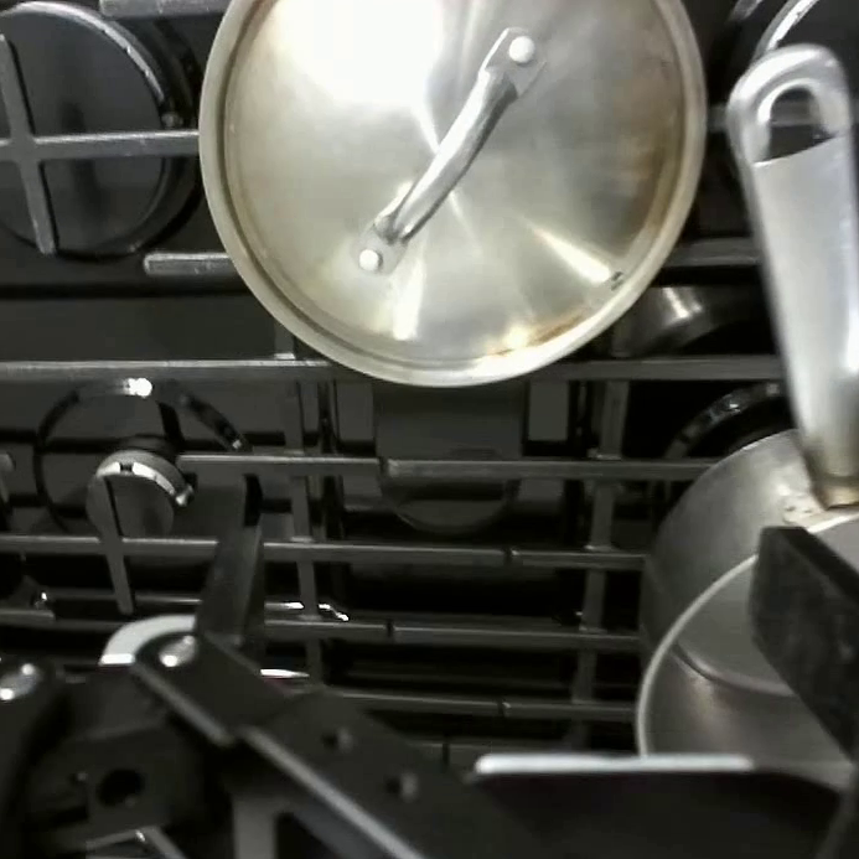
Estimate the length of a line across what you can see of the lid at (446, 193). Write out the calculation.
Real span ≈ 19.1 cm
Edge pixels: (207, 193), (694, 193)
Span in pixels = 694 − 207 = 487 px
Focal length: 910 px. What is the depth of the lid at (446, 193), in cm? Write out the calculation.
Depth = focal length × real span / span in pixels = 910 × 19.1 / 487 = 35.7 cm
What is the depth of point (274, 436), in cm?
45.2
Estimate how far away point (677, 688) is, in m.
0.39
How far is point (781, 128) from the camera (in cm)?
24.2
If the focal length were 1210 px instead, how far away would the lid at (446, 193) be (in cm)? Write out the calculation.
Depth = focal length × real span / span in pixels = 1210 × 19.1 / 487 = 47.5 cm
